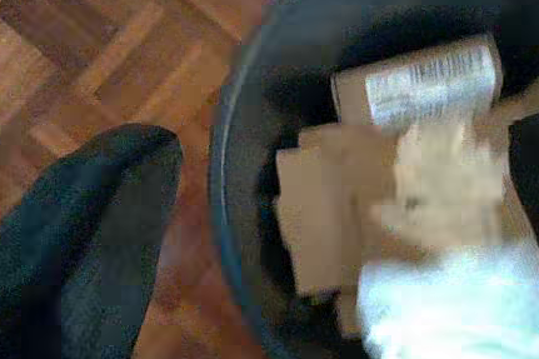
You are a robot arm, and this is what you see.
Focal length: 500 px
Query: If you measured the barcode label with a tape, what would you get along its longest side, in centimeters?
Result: 9.0 centimetres
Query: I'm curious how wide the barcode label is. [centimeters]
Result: 4.0 centimetres
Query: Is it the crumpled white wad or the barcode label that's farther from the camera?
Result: the barcode label
